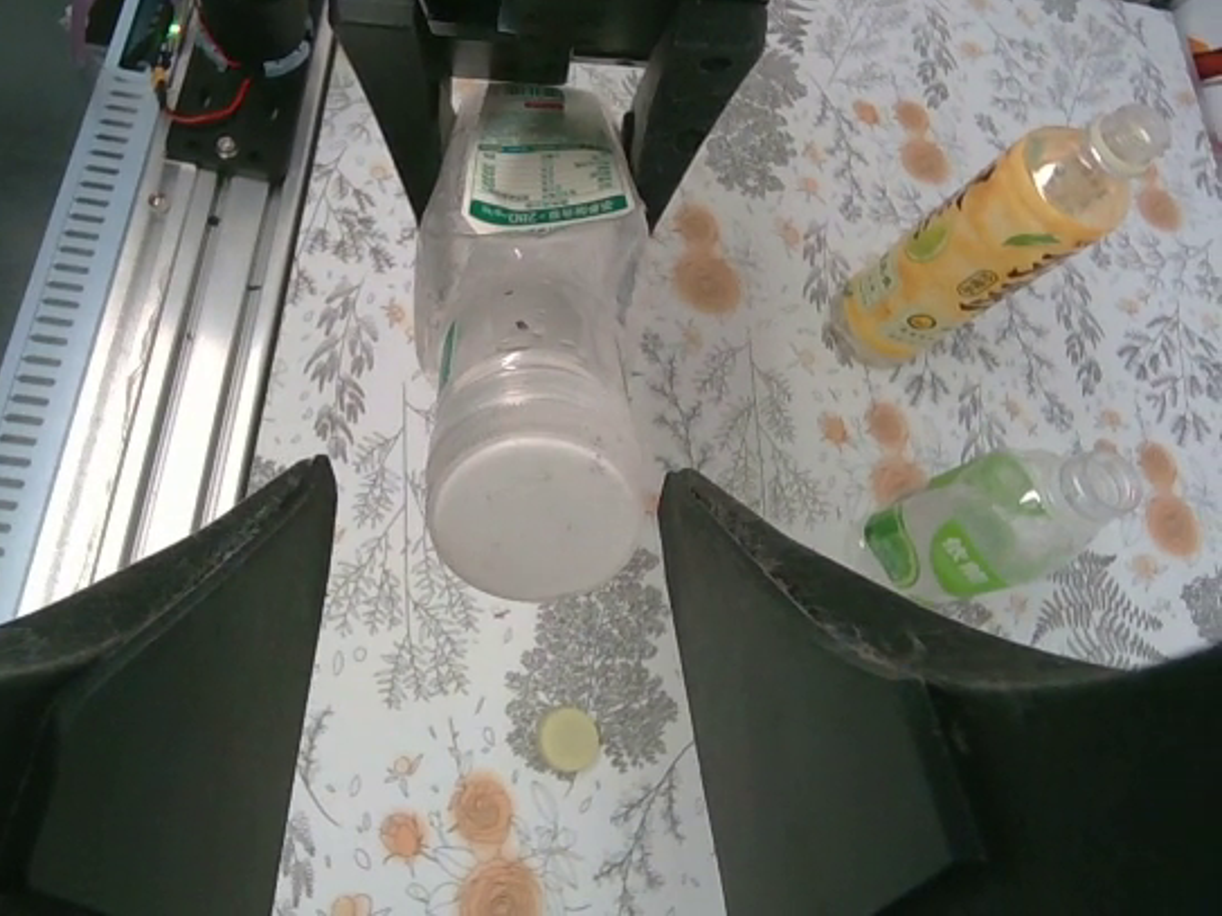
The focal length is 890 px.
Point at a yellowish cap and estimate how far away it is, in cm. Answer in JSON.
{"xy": [570, 741], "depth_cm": 43.9}
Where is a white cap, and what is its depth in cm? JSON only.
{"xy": [534, 464], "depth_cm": 15.0}
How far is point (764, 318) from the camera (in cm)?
56.3
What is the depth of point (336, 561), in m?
0.45
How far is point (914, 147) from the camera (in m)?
0.65
